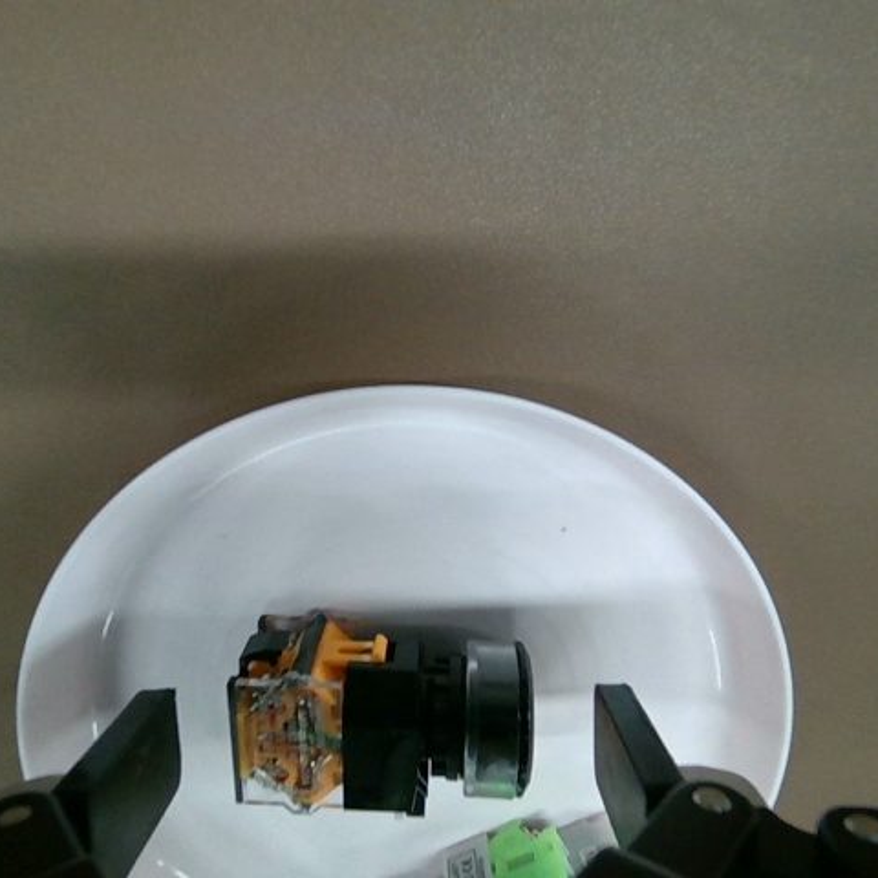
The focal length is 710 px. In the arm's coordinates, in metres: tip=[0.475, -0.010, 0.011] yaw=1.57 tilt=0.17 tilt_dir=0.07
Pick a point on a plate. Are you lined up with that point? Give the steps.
Plate: at (483, 513)
Going straight down, the gripper lands at: (385, 699)
Offset right in the picture: about 0.024 m
Offset up in the picture: about 0.039 m
Picture right, in the arm's axes = (cos(yaw), sin(yaw)) = (cos(1.57), sin(1.57)) = (0.001, 1.000)
Picture up, in the arm's axes = (-sin(yaw), cos(yaw)) = (-1.000, 0.001)
Move = offset right * picture right + offset up * picture up = 0.024 * (0.001, 1.000) + 0.039 * (-1.000, 0.001) = (-0.039, 0.024) m
Goal = tip + move = (0.475, -0.010) + (-0.039, 0.024) = (0.436, 0.014) m
Distance to move = sqrt((-0.039)^2 + 0.024^2) = 0.046 m
Lined up (within 0.02 m)? 0.046 >= 0.02, so no
